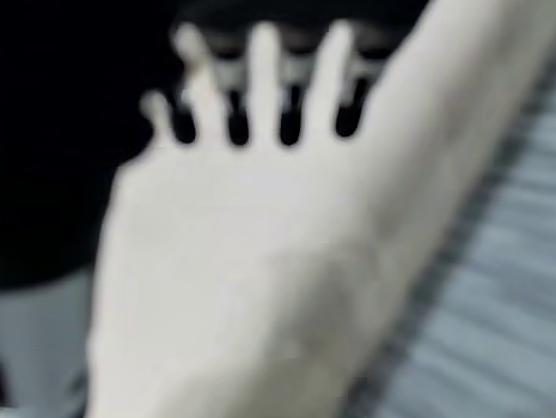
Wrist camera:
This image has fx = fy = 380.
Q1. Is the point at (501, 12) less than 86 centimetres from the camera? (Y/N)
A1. Y.

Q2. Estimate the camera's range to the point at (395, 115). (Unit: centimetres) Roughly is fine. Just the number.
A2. 46

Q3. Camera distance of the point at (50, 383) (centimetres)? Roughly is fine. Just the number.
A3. 9

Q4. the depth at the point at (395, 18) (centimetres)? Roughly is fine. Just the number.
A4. 8

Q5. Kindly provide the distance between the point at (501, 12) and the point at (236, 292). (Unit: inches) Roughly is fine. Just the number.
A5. 22

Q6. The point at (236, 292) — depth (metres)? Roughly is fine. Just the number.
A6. 0.39

